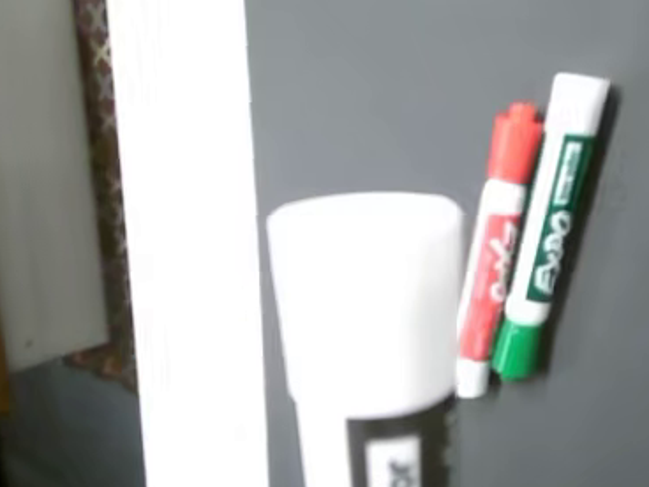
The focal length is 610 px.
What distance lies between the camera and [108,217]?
723 millimetres

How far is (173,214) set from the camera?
397mm

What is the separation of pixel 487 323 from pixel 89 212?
57.4 cm

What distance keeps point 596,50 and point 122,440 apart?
5.939 ft

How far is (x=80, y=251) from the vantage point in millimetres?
716

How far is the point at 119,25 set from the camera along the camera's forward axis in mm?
398

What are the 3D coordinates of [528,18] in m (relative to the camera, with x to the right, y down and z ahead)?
(0.078, -0.085, 0.236)

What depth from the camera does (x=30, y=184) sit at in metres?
0.66

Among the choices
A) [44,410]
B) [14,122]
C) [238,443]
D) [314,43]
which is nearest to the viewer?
[314,43]

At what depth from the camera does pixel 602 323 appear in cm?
23.4

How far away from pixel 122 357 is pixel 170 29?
497 mm

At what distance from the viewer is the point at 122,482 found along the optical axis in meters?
1.84

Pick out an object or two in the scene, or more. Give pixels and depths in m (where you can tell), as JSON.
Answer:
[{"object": "black marker", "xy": [367, 461]}, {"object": "red marker", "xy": [487, 254], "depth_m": 0.243}]

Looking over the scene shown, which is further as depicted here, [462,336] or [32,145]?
[32,145]

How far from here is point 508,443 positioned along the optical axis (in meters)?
0.27

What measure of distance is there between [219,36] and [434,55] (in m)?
0.13

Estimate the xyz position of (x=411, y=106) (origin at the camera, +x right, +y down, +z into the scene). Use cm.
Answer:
(3.9, -6.0, 27.5)

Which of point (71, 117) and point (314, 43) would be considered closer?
point (314, 43)
